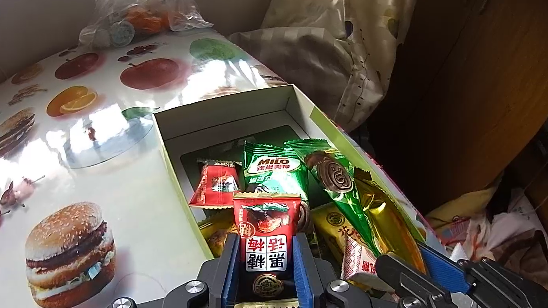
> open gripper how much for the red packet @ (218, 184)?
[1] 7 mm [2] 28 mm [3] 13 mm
[2] 28 mm
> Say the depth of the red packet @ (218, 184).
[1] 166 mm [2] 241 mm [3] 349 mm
[1] 166 mm
